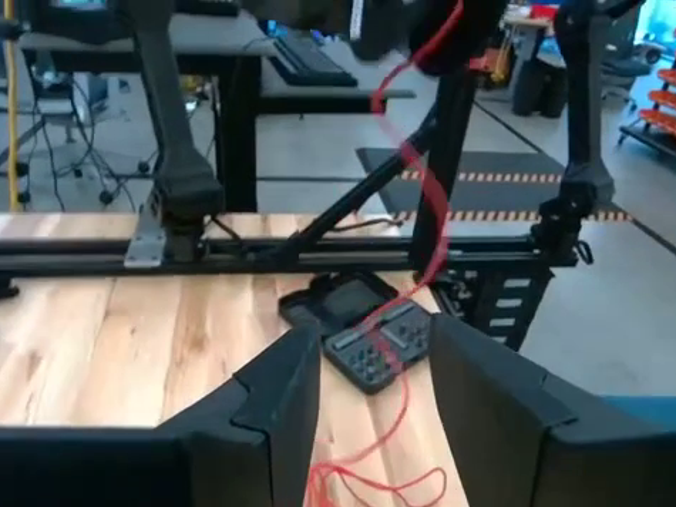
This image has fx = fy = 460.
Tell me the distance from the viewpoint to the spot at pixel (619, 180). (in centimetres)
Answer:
about 318.8 centimetres
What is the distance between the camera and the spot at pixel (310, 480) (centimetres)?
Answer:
about 43.6 centimetres
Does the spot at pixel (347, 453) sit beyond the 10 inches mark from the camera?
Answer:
yes
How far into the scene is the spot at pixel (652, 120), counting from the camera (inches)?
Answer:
about 137.7 inches
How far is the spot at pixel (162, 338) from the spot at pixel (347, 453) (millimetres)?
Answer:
about 270 millimetres
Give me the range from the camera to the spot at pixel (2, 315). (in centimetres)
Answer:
about 57.5 centimetres
